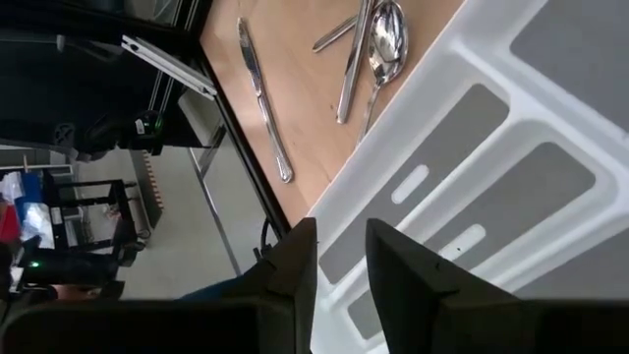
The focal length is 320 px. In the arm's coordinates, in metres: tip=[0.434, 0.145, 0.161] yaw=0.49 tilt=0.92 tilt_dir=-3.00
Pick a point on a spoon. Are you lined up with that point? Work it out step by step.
Spoon: pixel (387, 52)
Going straight down, the gripper lands at: (513, 193)
Gap right in the picture ≈ -0.092 m
Gap up in the picture ≈ 0.107 m
Picture right, in the arm's axes = (cos(yaw), sin(yaw)) = (cos(0.49), sin(0.49)) = (0.882, 0.471)
Picture up, in the arm's axes = (-sin(yaw), cos(yaw)) = (-0.471, 0.882)
Move = gap right × picture right + gap up × picture up = -0.092 × (0.882, 0.471) + 0.107 × (-0.471, 0.882) = (-0.132, 0.051) m
Goal = tip + move = (0.434, 0.145) + (-0.132, 0.051) = (0.302, 0.196) m
Distance to move = √((-0.132)² + 0.051²) = 0.142 m
Lined up (within 0.02 m)? 0.142 ≥ 0.02, so no
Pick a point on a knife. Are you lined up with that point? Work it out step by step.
Knife: pixel (248, 49)
Going straight down, the gripper lands at: (513, 193)
Gap right in the picture ≈ -0.310 m
Gap up in the picture ≈ 0.158 m
Picture right, in the arm's axes = (cos(yaw), sin(yaw)) = (cos(0.49), sin(0.49)) = (0.882, 0.471)
Picture up, in the arm's axes = (-sin(yaw), cos(yaw)) = (-0.471, 0.882)
Move = gap right × picture right + gap up × picture up = -0.310 × (0.882, 0.471) + 0.158 × (-0.471, 0.882) = (-0.348, -0.007) m
Goal = tip + move = (0.434, 0.145) + (-0.348, -0.007) = (0.086, 0.138) m
Distance to move = √((-0.348)² + (-0.007)²) = 0.348 m
Lined up (within 0.02 m)? 0.348 ≥ 0.02, so no
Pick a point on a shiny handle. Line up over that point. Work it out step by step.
Shiny handle: pixel (285, 168)
Going straight down, the gripper lands at: (513, 193)
Gap right in the picture ≈ -0.236 m
Gap up in the picture ≈ 0.006 m
Picture right, in the arm's axes = (cos(yaw), sin(yaw)) = (cos(0.49), sin(0.49)) = (0.882, 0.471)
Picture up, in the arm's axes = (-sin(yaw), cos(yaw)) = (-0.471, 0.882)
Move = gap right × picture right + gap up × picture up = -0.236 × (0.882, 0.471) + 0.006 × (-0.471, 0.882) = (-0.211, -0.106) m
Goal = tip + move = (0.434, 0.145) + (-0.211, -0.106) = (0.223, 0.039) m
Distance to move = √((-0.211)² + (-0.106)²) = 0.236 m
Lined up to begin with (within 0.02 m)? 0.236 ≥ 0.02, so no
